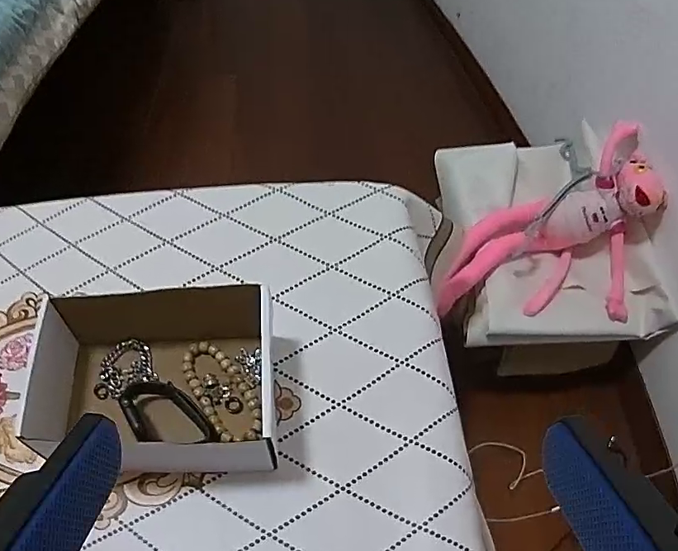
How far is the point at (52, 138) from me, looking through this camera?
1) 248.5cm
2) 126.4cm
2
What's the distance to the point at (303, 64) from the camera position?
1) 250.1cm
2) 150.4cm
2
What's the distance between the point at (111, 191) and the point at (238, 206)?
1) 79.3cm
2) 127.9cm
1
Find the real distance, not the image one, between the point at (28, 404) and the point at (547, 541).
1) 146.0cm
2) 75.3cm
2
Along the optical axis, what's the offset from the point at (238, 206) to the point at (519, 218)?
1) 31.0cm
2) 53.5cm
1
Which one is more in the foreground, the point at (547, 541) or the point at (28, 404)?
1) the point at (28, 404)
2) the point at (547, 541)
1
I'd like the distance from the camera to the point at (111, 191).
1) 77.5cm
2) 114.1cm
3) 168.0cm
2
